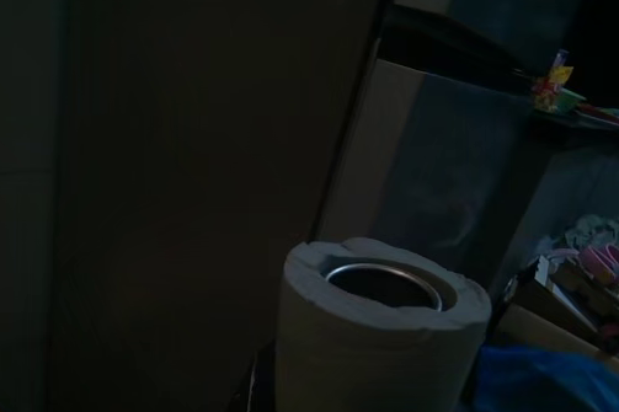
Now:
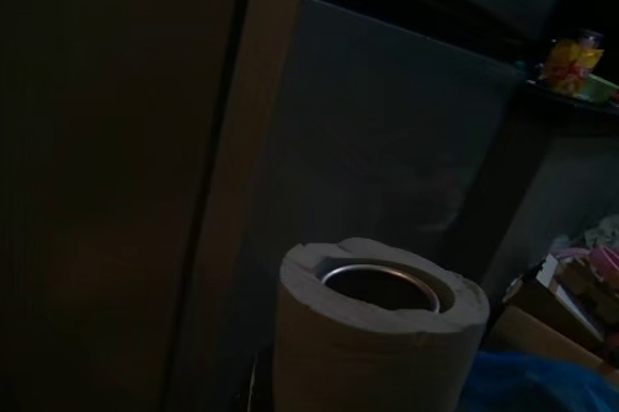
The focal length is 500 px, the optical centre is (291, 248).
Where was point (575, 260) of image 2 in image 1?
[567, 260]
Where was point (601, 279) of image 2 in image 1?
[591, 276]
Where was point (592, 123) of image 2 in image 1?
[579, 138]
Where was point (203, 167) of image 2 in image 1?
[320, 206]
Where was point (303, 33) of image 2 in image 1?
[419, 100]
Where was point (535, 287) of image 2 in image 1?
[534, 286]
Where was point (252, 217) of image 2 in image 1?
hidden
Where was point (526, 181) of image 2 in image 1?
[528, 193]
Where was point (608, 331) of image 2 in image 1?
[601, 322]
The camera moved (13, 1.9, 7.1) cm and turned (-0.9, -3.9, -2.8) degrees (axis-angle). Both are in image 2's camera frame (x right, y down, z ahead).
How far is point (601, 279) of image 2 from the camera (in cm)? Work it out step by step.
Match in image 1: (591, 276)
Lens distortion: small
With the camera's turn undone = (591, 276) rotated by (0.9, 3.9, 2.8) degrees = (637, 285)
Parallax in x = 637 - 601 = 36 px
Pixels from centre = 637 - 291 = 346 px
Depth = (focal length * move right - pixels from centre * move ahead) / parallax = (500 * 13 - 346 * 7.1) / 36 = (6500 - 2456.6) / 36 = 4043.4 / 36 = 112.3 cm
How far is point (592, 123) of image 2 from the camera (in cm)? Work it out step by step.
Match in image 1: (579, 138)
Lens distortion: small
With the camera's turn undone = (579, 138) rotated by (0.9, 3.9, 2.8) degrees = (633, 140)
Parallax in x = 633 - 592 = 41 px
Pixels from centre = 633 - 291 = 342 px
Depth = (focal length * move right - pixels from centre * move ahead) / parallax = (500 * 13 - 342 * 7.1) / 41 = (6500 - 2428.2) / 41 = 4071.8 / 41 = 99.3 cm
